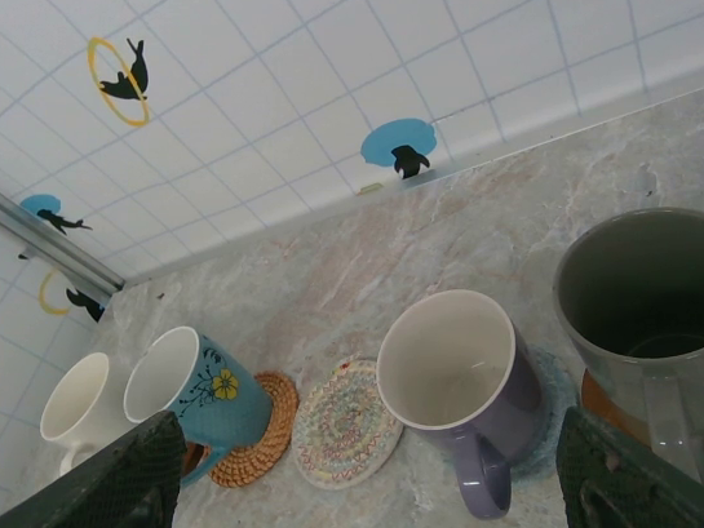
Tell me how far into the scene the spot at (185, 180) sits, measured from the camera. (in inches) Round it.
Somewhere near 26 in.
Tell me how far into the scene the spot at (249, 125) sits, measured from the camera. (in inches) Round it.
Somewhere near 23 in.
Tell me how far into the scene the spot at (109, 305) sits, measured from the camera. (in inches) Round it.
Somewhere near 32 in.
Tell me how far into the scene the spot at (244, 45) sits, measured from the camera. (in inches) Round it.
Somewhere near 20 in.
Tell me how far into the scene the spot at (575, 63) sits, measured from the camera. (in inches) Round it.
Somewhere near 18 in.
